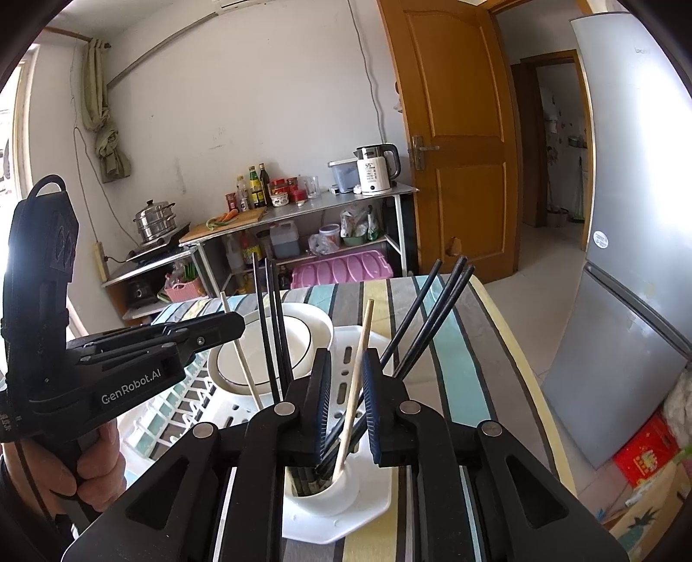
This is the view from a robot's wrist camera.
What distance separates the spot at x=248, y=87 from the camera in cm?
118.2 cm.

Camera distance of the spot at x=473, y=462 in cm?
6.2 cm.

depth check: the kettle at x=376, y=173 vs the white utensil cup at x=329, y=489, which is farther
The kettle.

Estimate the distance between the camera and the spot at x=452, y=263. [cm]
154.4 cm.

